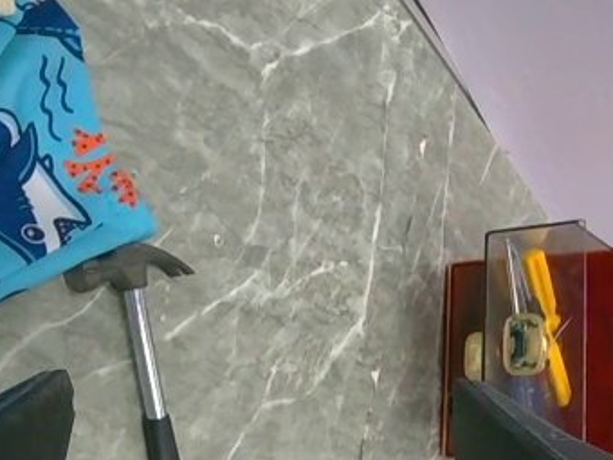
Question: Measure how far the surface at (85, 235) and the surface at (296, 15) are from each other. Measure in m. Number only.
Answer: 0.237

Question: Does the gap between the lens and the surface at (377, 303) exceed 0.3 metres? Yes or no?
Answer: yes

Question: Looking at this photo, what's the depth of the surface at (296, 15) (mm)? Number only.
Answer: 478

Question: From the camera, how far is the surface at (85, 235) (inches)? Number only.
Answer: 12.3

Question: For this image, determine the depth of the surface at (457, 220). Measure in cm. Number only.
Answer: 62.9

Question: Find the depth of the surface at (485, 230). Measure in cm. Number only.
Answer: 67.5

